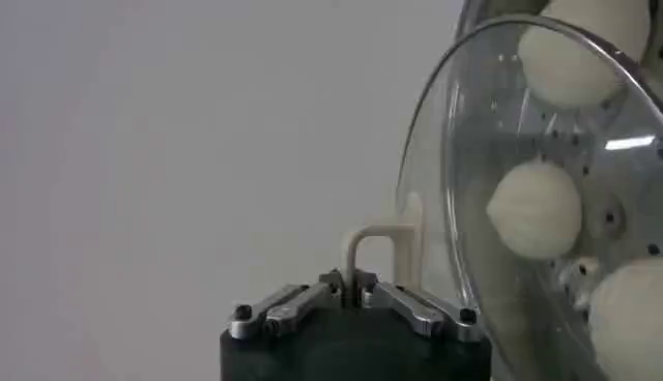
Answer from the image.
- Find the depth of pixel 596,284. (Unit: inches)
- 8.9 inches
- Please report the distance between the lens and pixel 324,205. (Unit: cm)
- 52.1 centimetres
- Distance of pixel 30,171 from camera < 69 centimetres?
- yes
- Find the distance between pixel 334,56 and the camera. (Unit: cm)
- 50.5 centimetres
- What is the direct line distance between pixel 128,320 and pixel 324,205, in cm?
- 35.4 centimetres
